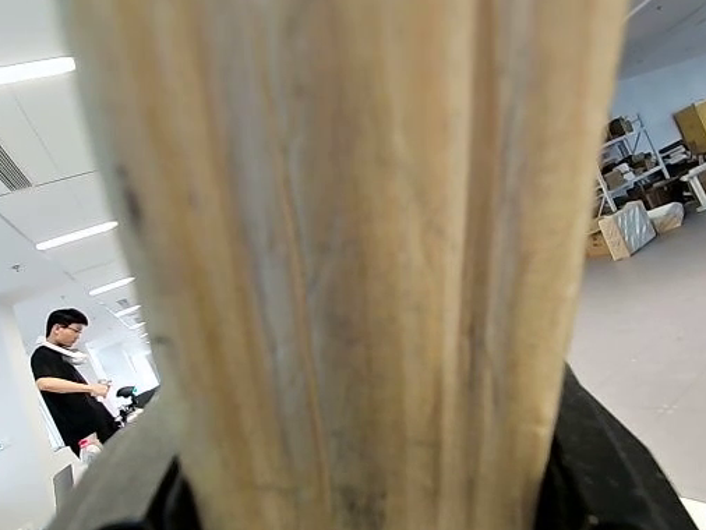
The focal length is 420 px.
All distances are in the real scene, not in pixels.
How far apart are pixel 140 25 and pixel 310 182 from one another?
0.083 feet

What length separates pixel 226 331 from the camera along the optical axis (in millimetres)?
60

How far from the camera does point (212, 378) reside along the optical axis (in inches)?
2.40

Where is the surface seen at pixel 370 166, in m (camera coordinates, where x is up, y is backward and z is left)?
(0.013, -0.056, -0.002)

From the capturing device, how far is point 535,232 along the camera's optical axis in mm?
57

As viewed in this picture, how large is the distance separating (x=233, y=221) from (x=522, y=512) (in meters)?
0.058

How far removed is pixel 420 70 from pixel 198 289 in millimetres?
40

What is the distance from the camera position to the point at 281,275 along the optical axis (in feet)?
0.191

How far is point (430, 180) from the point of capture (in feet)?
0.184

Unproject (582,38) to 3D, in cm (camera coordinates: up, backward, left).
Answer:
(2.7, -5.3, -2.8)

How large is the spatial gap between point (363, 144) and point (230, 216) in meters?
0.020

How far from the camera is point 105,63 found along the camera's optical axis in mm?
53

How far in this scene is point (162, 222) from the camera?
0.057 meters

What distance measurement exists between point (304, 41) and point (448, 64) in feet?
0.057

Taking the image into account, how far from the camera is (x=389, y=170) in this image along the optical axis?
0.183 ft

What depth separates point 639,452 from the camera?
6.0 centimetres

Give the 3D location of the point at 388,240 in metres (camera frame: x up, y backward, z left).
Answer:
(0.003, -0.058, -0.005)

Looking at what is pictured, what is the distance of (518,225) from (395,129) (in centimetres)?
2.1
